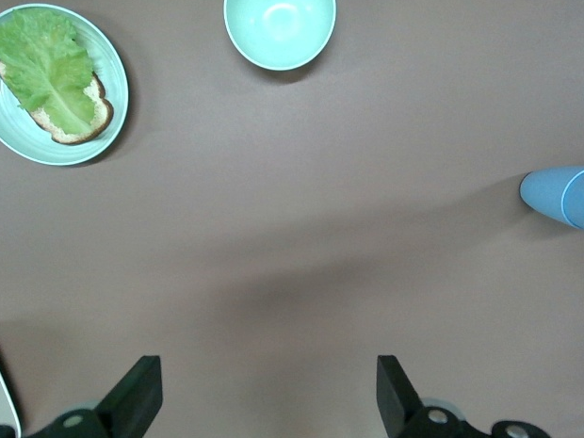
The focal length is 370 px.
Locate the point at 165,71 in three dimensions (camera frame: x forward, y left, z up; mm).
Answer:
(503, 174, 203)

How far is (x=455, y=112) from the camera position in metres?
0.520

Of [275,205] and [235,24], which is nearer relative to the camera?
[235,24]

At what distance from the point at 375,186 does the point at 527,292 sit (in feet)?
0.998

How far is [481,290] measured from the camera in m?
0.571

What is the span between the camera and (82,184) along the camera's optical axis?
20.79 inches

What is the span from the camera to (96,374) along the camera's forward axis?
58.5 centimetres

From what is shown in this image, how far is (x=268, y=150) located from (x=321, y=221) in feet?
0.427

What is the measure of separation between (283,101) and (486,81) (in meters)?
0.288

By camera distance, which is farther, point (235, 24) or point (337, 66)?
point (337, 66)

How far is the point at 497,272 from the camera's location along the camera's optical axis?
566mm

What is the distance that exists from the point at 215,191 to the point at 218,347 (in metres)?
0.249

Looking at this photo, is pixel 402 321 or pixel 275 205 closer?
pixel 275 205

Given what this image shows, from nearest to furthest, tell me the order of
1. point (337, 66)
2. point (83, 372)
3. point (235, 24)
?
point (235, 24), point (337, 66), point (83, 372)

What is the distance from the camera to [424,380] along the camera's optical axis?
599 millimetres

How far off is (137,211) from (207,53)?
24.6 centimetres

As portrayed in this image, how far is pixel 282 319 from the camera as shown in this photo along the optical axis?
1.882ft

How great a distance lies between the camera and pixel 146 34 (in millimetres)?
494

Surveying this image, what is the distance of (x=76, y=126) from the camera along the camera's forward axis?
0.477 metres

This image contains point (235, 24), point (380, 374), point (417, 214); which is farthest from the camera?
point (417, 214)

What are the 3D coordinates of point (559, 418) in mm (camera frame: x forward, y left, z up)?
(619, -461, -345)

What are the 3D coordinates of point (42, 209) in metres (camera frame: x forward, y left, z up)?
(0.534, 0.367, 0.014)

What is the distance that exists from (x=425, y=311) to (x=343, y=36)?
42.7 cm
